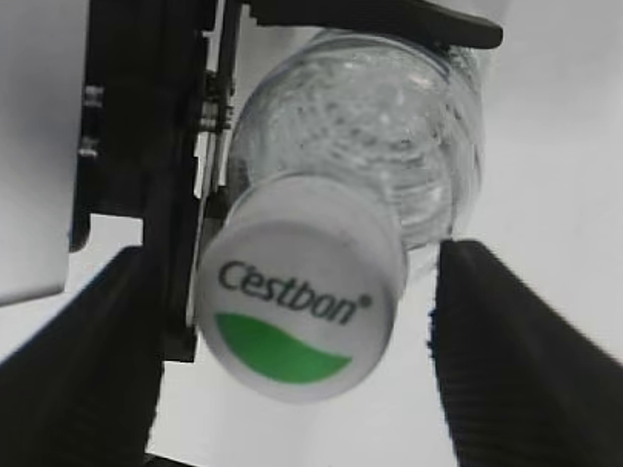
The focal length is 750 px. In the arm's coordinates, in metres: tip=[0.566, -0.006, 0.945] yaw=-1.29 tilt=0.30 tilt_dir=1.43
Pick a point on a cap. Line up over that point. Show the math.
Cap: pixel (299, 303)
Spot straight below the gripper: (300, 299)
Offset right in the image: about 0.002 m
Offset up in the image: about 0.005 m
Image right, in the arm's axes = (cos(yaw), sin(yaw)) = (cos(-1.29), sin(-1.29)) = (0.277, -0.961)
Image up, in the arm's axes = (-sin(yaw), cos(yaw)) = (0.961, 0.277)
Move = offset right * image right + offset up * image up = 0.002 * (0.277, -0.961) + 0.005 * (0.961, 0.277) = (0.005, -0.001) m
Goal = tip + move = (0.566, -0.006) + (0.005, -0.001) = (0.571, -0.007) m
Distance to move = sqrt(0.005^2 + (-0.001)^2) = 0.005 m
Lined up before moving (within 0.02 m)? 0.005 < 0.02, so yes
